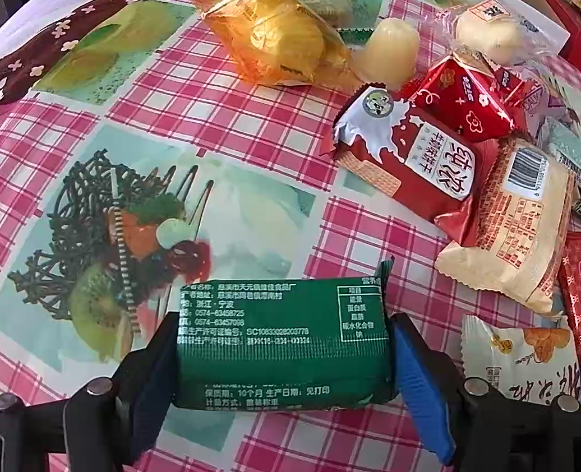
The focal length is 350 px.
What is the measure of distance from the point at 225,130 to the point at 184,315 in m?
0.098

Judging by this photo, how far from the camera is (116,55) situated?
179 millimetres

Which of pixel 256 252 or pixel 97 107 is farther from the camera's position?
pixel 97 107

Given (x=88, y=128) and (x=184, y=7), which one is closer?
(x=88, y=128)

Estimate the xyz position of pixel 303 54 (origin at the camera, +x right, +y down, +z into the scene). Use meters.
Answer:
(0.007, -0.090, 0.155)

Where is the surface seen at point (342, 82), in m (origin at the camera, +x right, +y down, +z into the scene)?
(0.029, -0.086, 0.177)

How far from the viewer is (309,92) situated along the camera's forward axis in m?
0.181

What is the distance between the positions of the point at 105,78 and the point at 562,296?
0.973 ft

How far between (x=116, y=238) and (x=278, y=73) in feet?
0.361

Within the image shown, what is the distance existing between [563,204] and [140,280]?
19.6cm

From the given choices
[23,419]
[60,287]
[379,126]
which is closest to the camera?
[23,419]

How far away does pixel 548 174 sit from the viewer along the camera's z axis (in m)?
0.139

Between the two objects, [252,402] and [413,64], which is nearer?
[252,402]

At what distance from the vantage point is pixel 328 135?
0.553ft

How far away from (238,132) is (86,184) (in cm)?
7.8

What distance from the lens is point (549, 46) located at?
18.8 centimetres

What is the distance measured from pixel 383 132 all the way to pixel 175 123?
10.1 cm

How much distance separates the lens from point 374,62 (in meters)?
0.187

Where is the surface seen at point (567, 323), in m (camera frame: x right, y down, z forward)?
(0.156, 0.050, 0.143)

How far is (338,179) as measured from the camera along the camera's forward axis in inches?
6.23

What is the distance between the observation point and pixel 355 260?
142 mm

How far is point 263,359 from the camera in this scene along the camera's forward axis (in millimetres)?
98

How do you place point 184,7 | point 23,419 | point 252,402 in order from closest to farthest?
point 23,419 → point 252,402 → point 184,7
